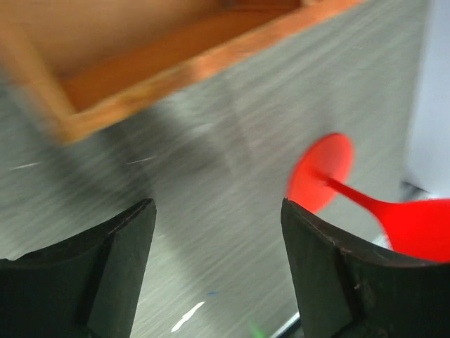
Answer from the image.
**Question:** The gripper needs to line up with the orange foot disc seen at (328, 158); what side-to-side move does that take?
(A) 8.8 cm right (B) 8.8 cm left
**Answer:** A

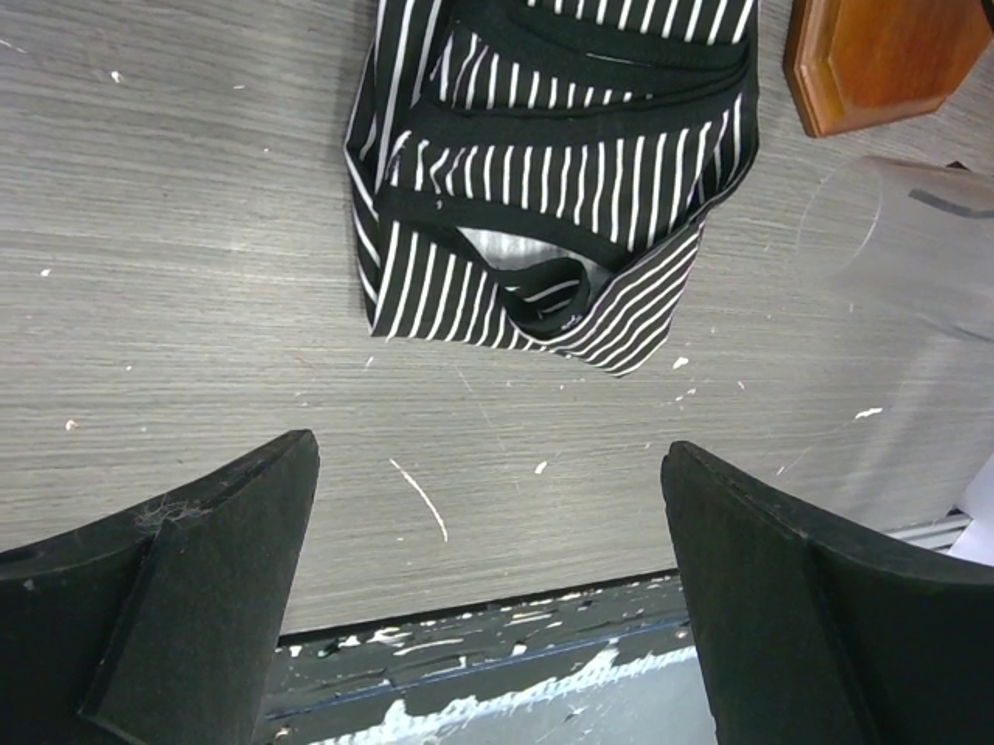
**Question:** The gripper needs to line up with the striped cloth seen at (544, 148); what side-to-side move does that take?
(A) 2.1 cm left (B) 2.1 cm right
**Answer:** B

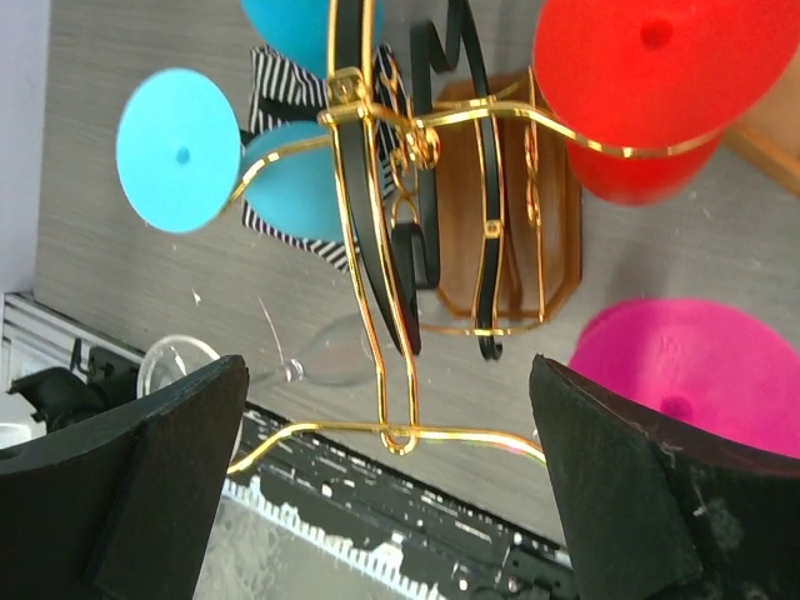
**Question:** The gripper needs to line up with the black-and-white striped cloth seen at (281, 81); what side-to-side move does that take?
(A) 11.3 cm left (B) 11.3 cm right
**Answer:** A

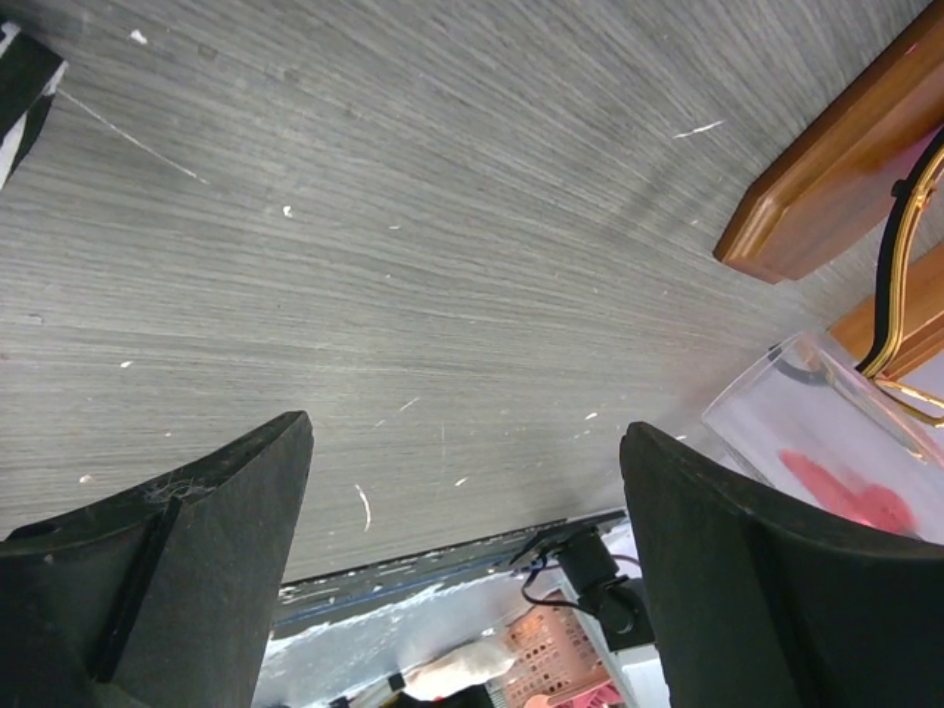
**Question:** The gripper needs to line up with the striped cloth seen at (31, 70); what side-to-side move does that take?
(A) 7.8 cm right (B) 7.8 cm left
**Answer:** B

